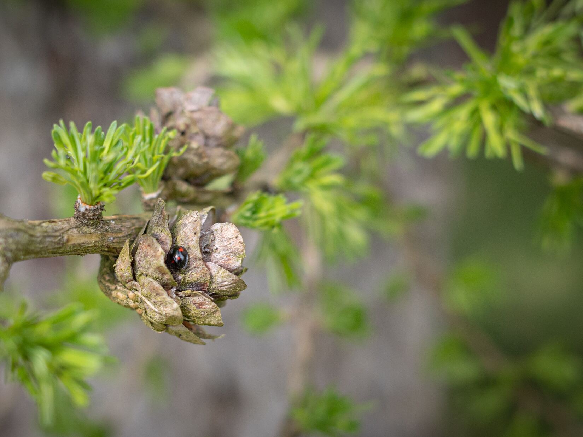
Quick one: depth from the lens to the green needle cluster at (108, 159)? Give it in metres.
0.085

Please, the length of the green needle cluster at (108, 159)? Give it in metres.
0.022

